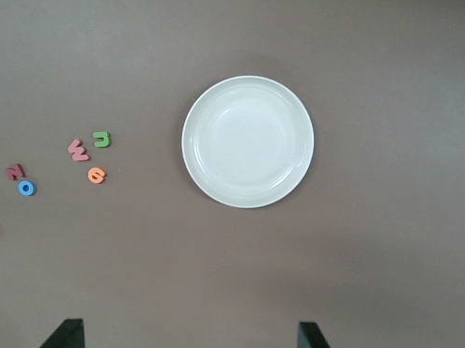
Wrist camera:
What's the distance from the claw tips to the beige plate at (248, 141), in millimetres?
roughly 432 millimetres

